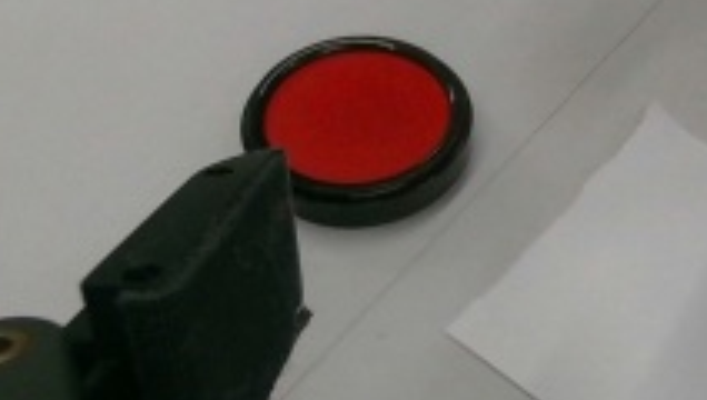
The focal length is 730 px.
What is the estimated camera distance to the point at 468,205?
0.703ft

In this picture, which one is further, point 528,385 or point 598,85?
point 598,85

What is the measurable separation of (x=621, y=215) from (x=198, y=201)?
0.483 ft

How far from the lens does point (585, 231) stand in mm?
203

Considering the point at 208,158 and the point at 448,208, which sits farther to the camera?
the point at 208,158

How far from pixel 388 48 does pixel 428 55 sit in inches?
0.53

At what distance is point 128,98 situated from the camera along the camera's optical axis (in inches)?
10.17

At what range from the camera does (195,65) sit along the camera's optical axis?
26.5 cm

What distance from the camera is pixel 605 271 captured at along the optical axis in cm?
19.4

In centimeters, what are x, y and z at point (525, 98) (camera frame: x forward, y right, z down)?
(23.9, 5.7, -3.4)

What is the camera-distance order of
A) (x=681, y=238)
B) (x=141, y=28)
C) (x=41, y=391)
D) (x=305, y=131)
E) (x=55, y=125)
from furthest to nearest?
(x=141, y=28) > (x=55, y=125) > (x=305, y=131) > (x=681, y=238) > (x=41, y=391)

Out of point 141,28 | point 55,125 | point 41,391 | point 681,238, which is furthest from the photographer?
point 141,28

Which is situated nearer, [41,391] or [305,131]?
[41,391]

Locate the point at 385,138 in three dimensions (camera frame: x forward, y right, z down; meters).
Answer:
(0.218, 0.010, -0.018)

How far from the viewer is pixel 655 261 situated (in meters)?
0.194

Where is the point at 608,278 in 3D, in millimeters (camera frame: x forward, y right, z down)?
(192, 71, 21)

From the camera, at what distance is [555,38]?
25.5 cm

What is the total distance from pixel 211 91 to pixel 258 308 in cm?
17.3

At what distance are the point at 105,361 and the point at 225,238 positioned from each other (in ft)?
0.061

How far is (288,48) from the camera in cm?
26.6

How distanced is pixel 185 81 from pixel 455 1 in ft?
0.326

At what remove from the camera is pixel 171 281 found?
0.078 metres

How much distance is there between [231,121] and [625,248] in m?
0.130
